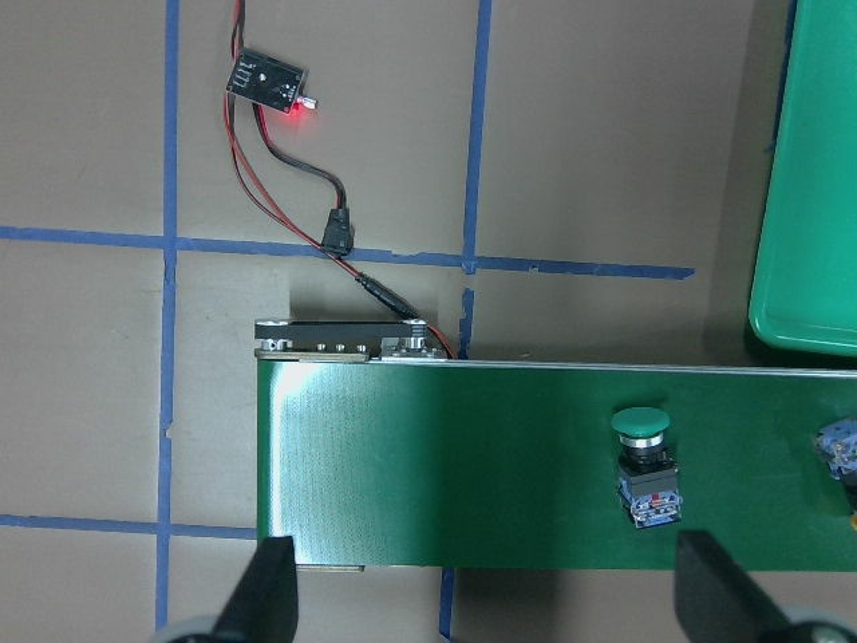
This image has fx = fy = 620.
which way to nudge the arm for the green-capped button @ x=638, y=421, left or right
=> Right
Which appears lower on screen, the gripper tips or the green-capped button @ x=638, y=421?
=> The gripper tips
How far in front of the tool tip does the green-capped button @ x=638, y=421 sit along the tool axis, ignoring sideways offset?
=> About 0.270 metres
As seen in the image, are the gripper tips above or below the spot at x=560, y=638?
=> Above
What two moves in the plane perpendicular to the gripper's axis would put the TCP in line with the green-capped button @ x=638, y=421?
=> 0.129 metres right, 0.041 metres down
